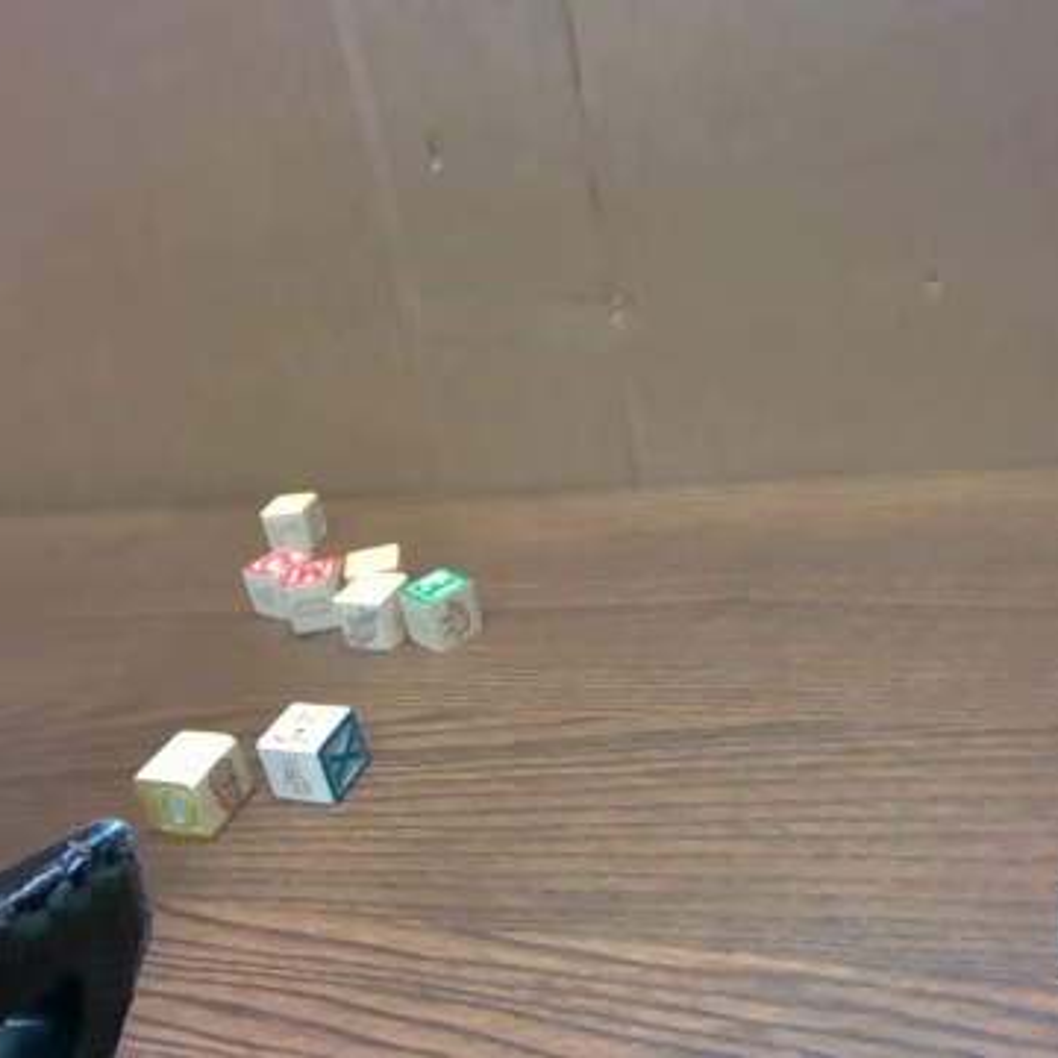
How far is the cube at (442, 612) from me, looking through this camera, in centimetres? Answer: It's 49.1 cm away.
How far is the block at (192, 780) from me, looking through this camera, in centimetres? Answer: It's 38.5 cm away.
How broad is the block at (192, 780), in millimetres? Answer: Close to 50 mm.
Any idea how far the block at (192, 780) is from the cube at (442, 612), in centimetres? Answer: Straight line: 14.8 cm.
